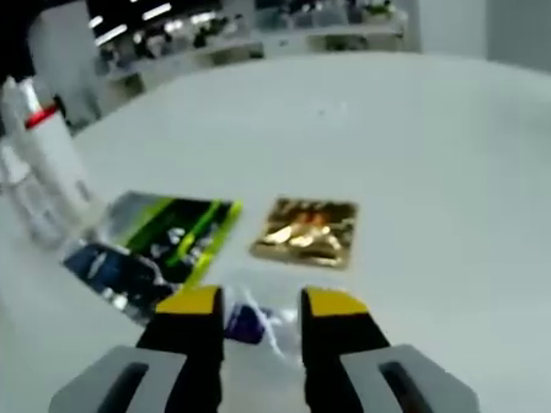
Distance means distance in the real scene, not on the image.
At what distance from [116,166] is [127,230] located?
0.178 m

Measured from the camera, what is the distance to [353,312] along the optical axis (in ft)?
0.290

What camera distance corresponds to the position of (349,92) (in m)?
0.399

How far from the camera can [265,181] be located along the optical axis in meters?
0.239

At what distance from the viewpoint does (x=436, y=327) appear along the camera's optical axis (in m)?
0.109

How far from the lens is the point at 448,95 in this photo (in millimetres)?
345

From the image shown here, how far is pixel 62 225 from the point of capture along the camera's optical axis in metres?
0.209

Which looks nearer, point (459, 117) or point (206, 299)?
point (206, 299)

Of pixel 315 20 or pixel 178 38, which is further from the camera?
pixel 178 38

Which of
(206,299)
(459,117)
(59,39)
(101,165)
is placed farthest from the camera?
(59,39)

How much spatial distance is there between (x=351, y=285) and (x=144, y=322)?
127 mm

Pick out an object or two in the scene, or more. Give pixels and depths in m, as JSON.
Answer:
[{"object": "gold foil sachet", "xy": [305, 229], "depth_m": 0.185}, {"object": "white tabletop", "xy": [428, 162], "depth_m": 0.217}]

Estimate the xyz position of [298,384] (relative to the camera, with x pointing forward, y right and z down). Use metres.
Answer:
(0.105, 0.012, 0.086)

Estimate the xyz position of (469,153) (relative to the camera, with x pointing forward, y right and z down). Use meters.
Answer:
(0.216, 0.205, -0.049)

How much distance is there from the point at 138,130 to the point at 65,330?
413 mm

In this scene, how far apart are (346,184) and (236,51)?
261.5cm

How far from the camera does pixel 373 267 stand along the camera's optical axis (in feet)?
0.492

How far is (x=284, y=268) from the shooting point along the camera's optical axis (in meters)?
0.162
